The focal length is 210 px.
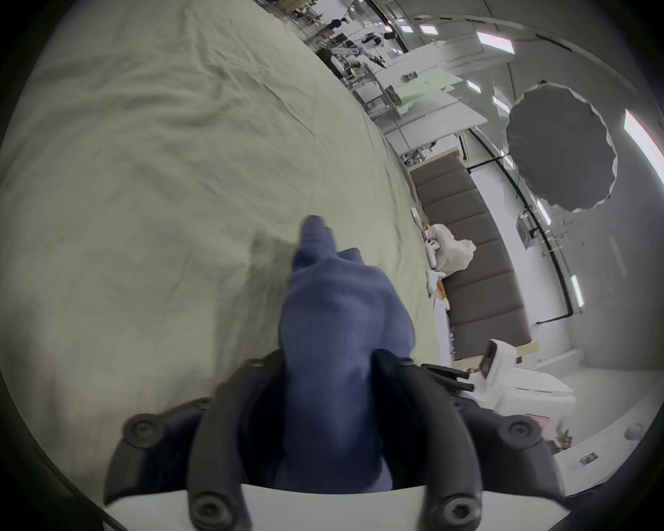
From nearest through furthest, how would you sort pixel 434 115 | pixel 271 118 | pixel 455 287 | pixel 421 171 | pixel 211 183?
1. pixel 211 183
2. pixel 271 118
3. pixel 455 287
4. pixel 421 171
5. pixel 434 115

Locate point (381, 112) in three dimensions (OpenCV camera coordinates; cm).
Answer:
(97.5, -305.3, 328.4)

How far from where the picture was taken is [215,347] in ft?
0.27

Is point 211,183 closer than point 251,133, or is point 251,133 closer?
point 211,183

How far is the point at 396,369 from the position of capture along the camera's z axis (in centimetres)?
8.4

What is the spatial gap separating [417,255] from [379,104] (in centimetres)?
440.8

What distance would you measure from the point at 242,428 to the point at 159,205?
102mm

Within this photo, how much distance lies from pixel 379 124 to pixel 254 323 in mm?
4261

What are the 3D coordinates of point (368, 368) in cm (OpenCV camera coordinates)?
(1.8, 5.1, 9.3)

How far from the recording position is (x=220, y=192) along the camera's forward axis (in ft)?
0.35

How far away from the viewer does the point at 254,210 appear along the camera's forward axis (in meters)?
0.13

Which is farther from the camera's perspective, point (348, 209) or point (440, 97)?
point (440, 97)

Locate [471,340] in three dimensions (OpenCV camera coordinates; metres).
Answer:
(0.570, 0.312, 0.681)

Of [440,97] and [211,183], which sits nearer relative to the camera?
[211,183]

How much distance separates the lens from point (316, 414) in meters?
0.07

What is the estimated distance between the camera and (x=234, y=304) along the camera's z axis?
0.10m

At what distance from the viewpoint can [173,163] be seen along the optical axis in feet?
0.27

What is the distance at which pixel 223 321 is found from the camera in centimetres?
8.9

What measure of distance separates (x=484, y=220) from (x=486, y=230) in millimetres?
52

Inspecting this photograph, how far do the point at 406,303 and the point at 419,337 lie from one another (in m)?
0.08

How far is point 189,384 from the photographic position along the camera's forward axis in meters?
0.07

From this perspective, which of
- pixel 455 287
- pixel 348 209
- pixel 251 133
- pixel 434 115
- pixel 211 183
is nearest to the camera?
pixel 211 183
